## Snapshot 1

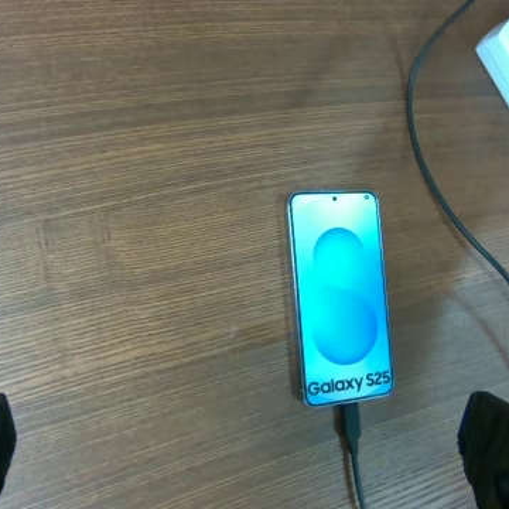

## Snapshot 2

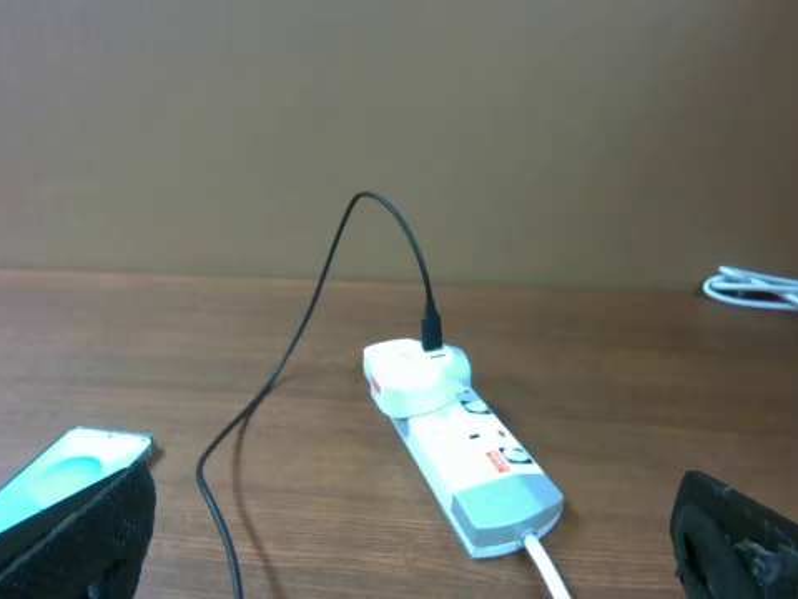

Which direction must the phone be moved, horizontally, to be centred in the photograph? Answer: Right.
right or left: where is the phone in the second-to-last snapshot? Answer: Right.
